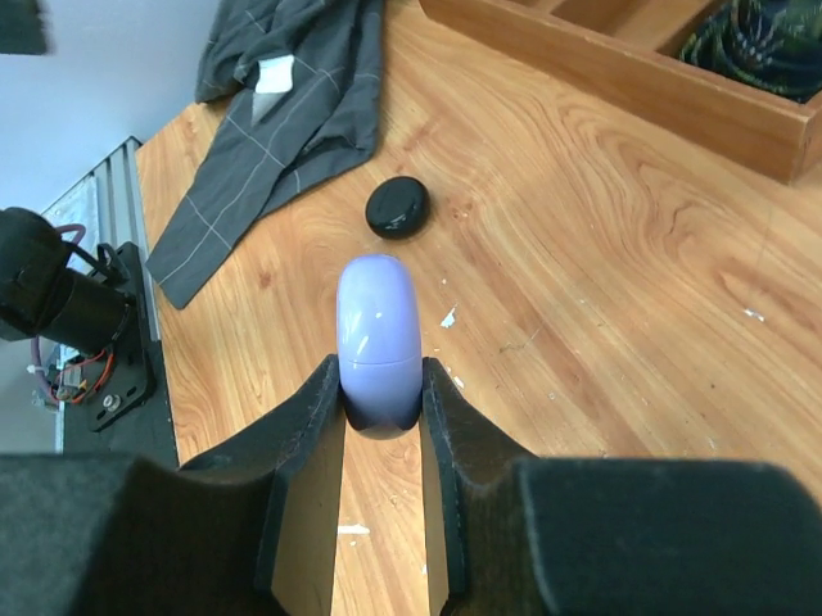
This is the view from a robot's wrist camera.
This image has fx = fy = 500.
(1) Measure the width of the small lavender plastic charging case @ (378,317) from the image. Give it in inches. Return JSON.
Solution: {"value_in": 0.8}
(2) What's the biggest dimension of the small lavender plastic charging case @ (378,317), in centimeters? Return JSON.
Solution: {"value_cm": 4.5}
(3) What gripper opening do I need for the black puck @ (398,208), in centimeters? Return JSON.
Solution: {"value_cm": 4.7}
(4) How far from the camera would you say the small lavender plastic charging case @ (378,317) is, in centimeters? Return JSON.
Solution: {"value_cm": 11.5}
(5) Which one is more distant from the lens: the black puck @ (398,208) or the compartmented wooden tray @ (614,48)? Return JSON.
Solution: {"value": "black puck"}
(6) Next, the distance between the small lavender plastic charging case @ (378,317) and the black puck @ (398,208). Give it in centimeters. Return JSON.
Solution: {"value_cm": 24.3}
